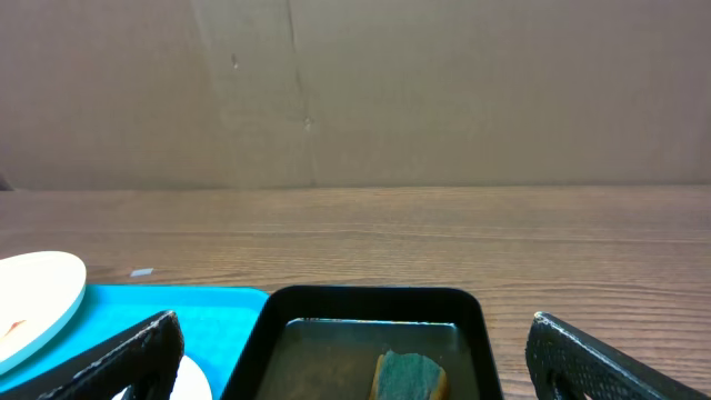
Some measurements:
What forward advance puts the fingertips level with the sponge near [409, 375]? (Unit: centimetres) Number only. Answer: 10.8
pointing at the sponge near [409, 375]: required horizontal and vertical move
(Unit: centimetres) Number only. Use signs: + is right and up. Answer: (+4.0, -14.9)
